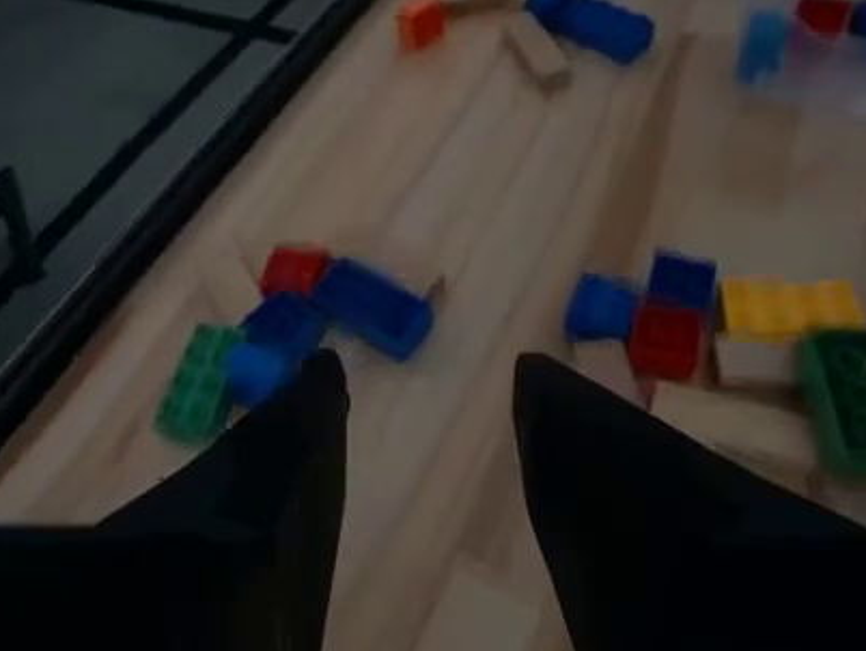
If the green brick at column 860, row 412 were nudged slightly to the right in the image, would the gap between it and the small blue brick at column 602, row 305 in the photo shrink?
no
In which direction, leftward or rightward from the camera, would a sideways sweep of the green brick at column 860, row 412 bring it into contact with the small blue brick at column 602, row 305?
leftward
